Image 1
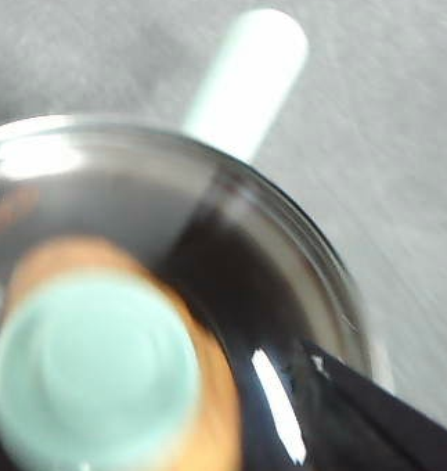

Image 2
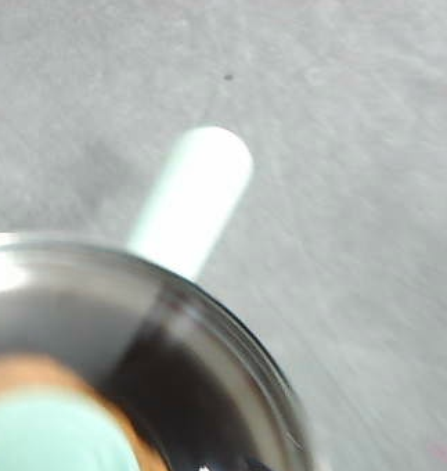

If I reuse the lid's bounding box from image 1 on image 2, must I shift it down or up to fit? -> Down
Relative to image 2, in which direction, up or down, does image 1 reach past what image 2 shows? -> Down
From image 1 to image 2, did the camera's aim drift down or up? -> Up
